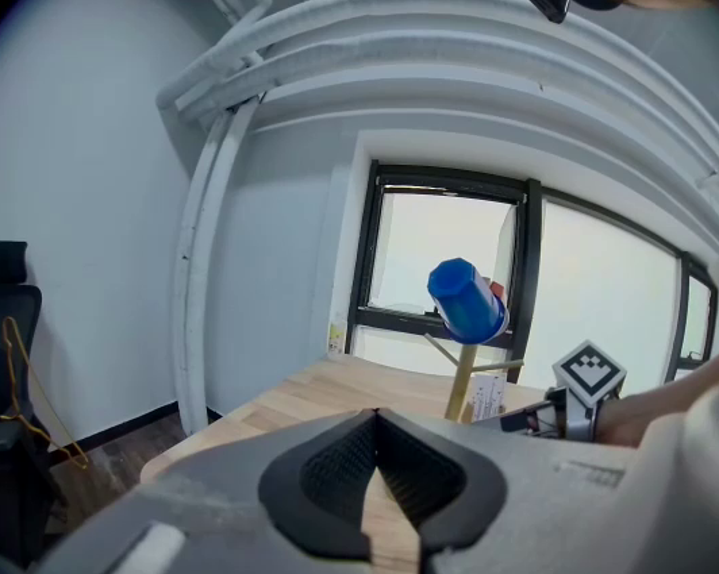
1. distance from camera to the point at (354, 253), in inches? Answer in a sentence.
The range from the camera to the point at (354, 253) is 41.4 inches.
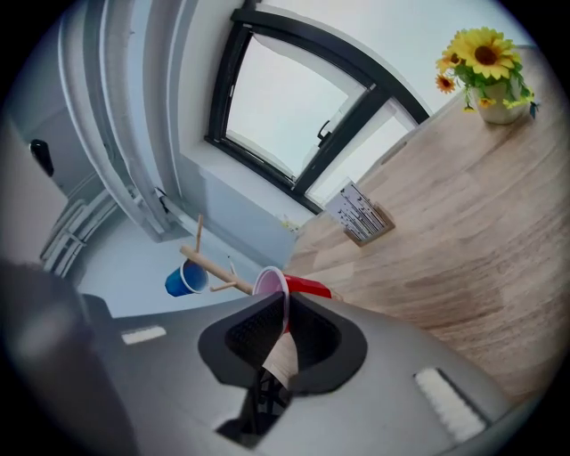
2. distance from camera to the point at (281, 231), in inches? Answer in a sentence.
The range from the camera to the point at (281, 231) is 39.4 inches.
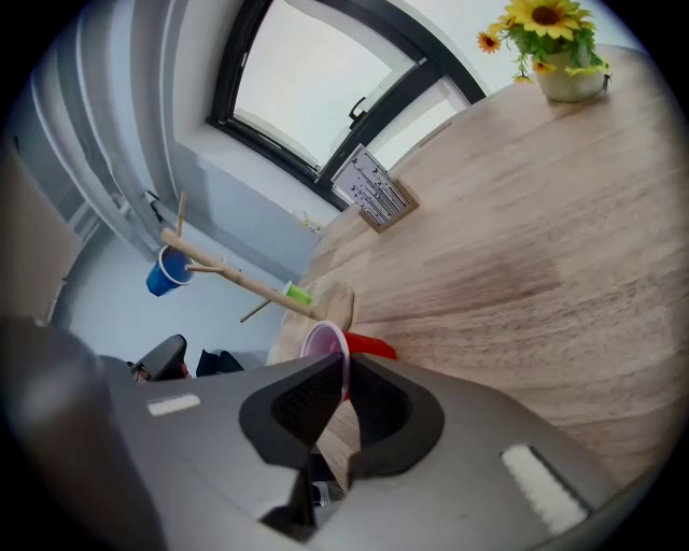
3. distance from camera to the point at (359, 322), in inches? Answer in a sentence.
The range from the camera to the point at (359, 322) is 9.3 inches.
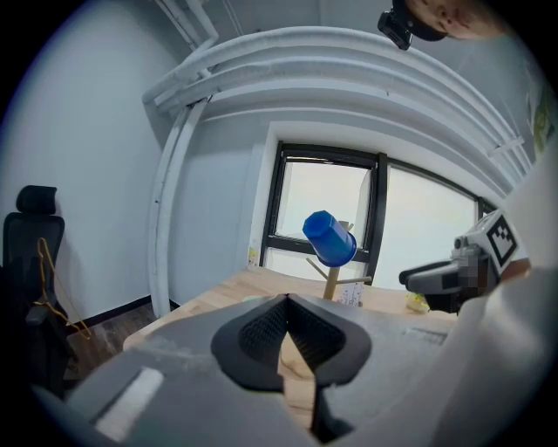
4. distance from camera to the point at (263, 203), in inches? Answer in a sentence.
The range from the camera to the point at (263, 203) is 38.7 inches.
